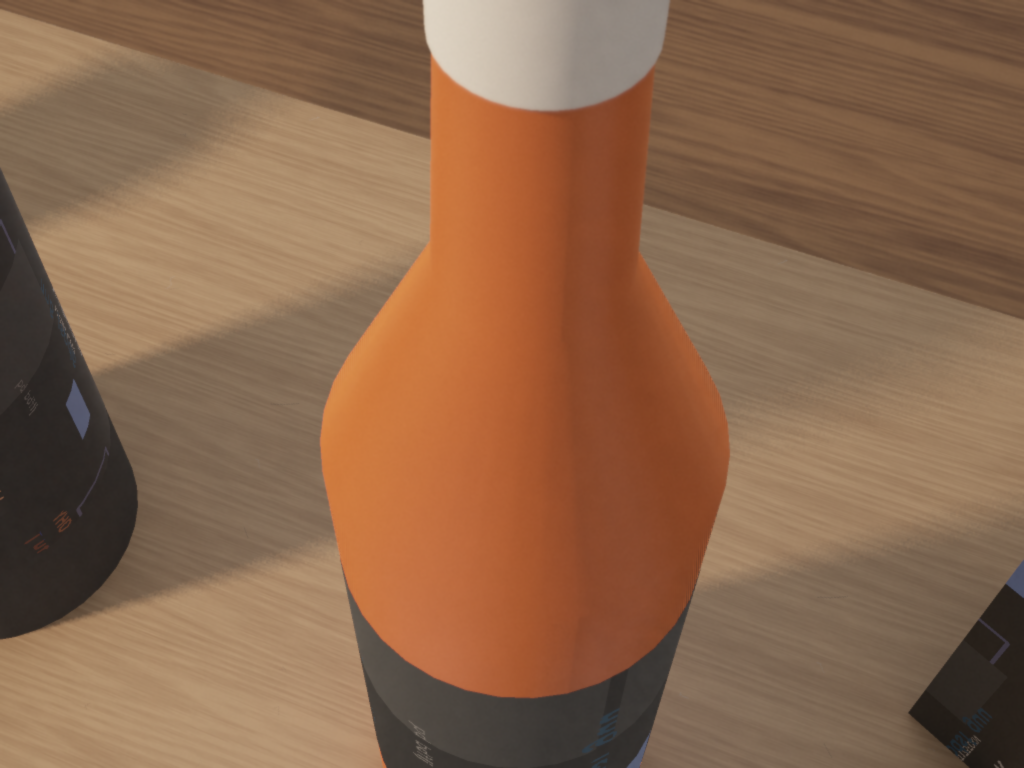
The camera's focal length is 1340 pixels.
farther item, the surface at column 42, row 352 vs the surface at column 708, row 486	The surface at column 42, row 352.
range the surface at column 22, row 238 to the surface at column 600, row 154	0.217 metres.
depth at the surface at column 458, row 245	0.188 metres.
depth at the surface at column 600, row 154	0.170 metres.
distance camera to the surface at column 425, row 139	0.544 metres.
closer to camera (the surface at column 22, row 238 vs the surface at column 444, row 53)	The surface at column 444, row 53.
